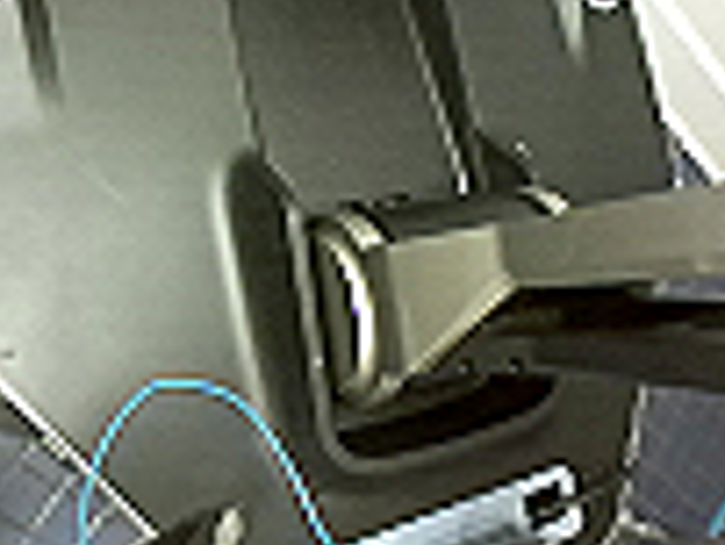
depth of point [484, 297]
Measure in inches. About 12.1 inches.
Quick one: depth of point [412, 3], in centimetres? Around 56.5 centimetres.
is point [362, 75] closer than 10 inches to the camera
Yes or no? no
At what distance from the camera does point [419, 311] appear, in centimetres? 33.8 centimetres or so.
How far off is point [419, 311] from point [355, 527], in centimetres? I'd say 17.8 centimetres.
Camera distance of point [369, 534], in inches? That's 17.0 inches.
